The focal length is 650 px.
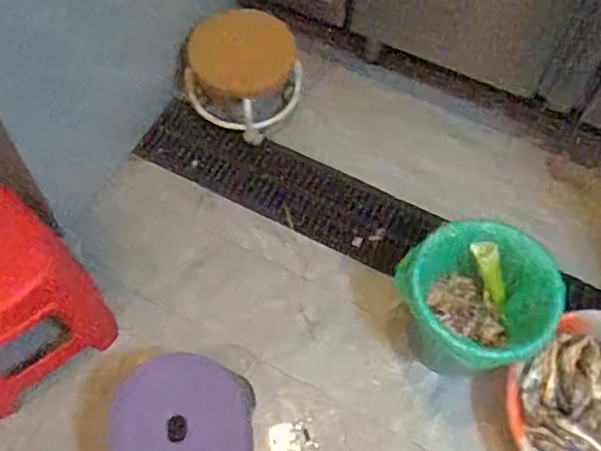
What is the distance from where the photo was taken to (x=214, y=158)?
1695mm

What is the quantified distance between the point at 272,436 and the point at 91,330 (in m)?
0.451

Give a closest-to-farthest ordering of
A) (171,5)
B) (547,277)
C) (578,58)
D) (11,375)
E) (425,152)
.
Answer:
(547,277) < (11,375) < (171,5) < (578,58) < (425,152)

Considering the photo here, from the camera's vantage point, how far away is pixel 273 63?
5.422 ft

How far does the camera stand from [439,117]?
1.891 meters

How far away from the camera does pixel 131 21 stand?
57.12 inches

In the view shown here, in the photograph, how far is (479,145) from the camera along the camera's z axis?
1908 millimetres

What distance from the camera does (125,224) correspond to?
163.3cm

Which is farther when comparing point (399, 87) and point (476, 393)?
point (399, 87)

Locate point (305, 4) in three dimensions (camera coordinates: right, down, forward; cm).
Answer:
(1.3, -56.2, 165.2)

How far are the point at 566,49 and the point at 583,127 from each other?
213 millimetres

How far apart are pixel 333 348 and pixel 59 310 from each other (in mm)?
608

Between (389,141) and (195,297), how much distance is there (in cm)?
73.8

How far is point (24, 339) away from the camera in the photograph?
4.227 feet

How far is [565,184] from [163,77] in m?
1.148

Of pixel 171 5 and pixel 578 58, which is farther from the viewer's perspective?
pixel 578 58

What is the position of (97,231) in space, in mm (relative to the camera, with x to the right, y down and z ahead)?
(-503, 16, 1600)

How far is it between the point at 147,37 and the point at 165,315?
0.667m

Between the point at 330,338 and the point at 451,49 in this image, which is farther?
the point at 451,49

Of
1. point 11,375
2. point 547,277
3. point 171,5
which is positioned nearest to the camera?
point 547,277

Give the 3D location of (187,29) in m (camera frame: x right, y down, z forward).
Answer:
(-0.274, -0.474, 1.565)

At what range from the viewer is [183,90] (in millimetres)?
1620

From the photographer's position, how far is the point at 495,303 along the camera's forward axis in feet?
4.401
